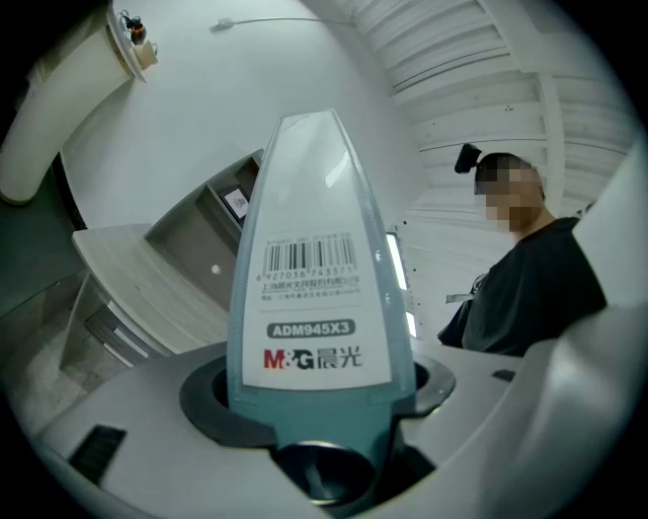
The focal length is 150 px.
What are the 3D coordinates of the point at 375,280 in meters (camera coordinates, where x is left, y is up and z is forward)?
(-0.022, -0.009, 0.065)

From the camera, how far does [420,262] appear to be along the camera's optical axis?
2.496 metres

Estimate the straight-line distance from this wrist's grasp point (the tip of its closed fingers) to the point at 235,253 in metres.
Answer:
0.819

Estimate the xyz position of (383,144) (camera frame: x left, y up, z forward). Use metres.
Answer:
(-0.492, 0.969, 1.054)

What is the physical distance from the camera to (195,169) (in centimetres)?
52.0

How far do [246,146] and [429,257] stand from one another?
2.752 metres

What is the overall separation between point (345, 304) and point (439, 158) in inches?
78.76

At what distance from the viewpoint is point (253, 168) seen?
64.3cm

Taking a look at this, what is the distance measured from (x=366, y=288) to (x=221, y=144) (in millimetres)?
917

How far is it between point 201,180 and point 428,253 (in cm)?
283.2

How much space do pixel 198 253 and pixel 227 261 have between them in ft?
0.502

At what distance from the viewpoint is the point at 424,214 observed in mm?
1841

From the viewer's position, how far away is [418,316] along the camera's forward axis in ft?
12.242

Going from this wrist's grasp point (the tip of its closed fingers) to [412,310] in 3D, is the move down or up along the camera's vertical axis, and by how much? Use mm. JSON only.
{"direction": "down", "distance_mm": 1371}

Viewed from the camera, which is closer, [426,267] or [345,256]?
[345,256]

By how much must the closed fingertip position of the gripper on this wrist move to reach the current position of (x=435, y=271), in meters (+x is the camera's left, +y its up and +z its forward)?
(-1.916, -0.137, 2.189)

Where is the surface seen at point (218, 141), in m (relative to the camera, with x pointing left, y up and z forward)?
(0.517, 0.580, 0.543)

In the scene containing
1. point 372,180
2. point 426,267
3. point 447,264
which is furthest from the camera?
point 426,267

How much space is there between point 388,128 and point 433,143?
22.89 inches

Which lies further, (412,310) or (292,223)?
(412,310)

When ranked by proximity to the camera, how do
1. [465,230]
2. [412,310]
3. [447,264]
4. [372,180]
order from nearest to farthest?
1. [372,180]
2. [465,230]
3. [447,264]
4. [412,310]

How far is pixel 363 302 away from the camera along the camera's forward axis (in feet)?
0.203

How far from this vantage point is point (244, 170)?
0.642 m

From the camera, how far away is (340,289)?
0.065 metres

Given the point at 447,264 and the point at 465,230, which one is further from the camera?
the point at 447,264

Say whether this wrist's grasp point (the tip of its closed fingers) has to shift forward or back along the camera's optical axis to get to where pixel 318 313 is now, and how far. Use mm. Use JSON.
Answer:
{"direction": "back", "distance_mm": 48}

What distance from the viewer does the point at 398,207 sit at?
130.6 cm
